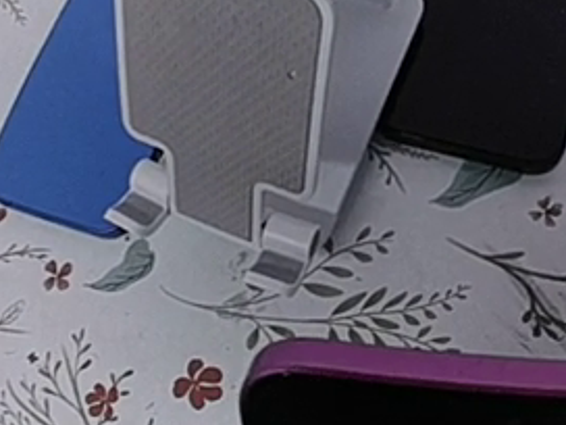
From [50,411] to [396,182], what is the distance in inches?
5.84

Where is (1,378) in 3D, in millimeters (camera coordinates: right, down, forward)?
(-106, 62, 247)

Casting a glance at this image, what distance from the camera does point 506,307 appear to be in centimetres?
22.5

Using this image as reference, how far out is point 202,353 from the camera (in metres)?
0.238

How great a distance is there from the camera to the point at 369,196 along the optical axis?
0.246m

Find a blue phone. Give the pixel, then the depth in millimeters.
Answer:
[48,136], 271 millimeters

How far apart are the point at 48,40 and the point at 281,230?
144 mm

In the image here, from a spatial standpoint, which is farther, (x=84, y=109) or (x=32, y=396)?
(x=84, y=109)

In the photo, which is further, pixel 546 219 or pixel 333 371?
pixel 546 219

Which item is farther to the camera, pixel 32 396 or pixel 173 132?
pixel 32 396

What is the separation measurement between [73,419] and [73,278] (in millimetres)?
51

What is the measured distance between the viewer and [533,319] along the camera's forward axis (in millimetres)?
222

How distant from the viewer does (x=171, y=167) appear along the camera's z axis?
0.218 meters

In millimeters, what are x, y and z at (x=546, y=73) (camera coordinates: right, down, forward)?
(95, -50, 241)

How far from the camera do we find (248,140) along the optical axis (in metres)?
0.196

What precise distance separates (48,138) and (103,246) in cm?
5.0

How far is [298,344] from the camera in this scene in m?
0.107

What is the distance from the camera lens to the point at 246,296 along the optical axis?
0.242 meters

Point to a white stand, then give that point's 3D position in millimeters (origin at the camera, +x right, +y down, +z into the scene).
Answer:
(244,92), at (-10, -31, 186)
